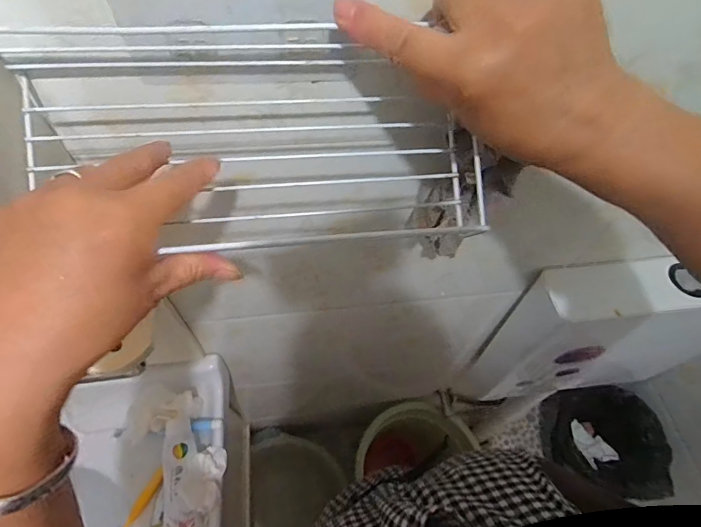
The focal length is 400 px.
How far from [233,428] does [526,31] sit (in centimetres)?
102.1

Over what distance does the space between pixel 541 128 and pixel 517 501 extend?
251 mm

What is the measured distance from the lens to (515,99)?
195 mm

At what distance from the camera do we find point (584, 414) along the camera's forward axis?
3.955 ft

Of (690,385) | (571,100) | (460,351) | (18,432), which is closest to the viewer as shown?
(18,432)

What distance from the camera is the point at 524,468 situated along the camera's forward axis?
32.0 cm

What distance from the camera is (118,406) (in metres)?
0.636

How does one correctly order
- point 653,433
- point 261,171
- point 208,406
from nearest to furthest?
point 261,171
point 208,406
point 653,433

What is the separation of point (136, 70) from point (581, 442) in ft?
4.650

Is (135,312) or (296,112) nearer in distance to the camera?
(135,312)

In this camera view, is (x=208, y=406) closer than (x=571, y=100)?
No

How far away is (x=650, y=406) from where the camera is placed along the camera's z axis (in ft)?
3.676

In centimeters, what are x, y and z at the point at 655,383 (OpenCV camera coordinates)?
(81.8, 32.1, 108.6)

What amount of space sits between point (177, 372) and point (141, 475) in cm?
18.1

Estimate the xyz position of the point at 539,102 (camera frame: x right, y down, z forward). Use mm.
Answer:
(91, -77, 194)

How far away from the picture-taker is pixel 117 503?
0.617 metres

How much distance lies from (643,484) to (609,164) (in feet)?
4.090

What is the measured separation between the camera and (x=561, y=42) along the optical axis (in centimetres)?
18.6

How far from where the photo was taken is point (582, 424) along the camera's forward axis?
122.7 centimetres

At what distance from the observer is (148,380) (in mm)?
609

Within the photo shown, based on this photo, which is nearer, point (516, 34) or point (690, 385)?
point (516, 34)

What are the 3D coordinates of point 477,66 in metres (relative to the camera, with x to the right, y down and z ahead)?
(0.060, -0.093, 0.191)

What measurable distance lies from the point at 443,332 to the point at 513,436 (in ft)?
2.550
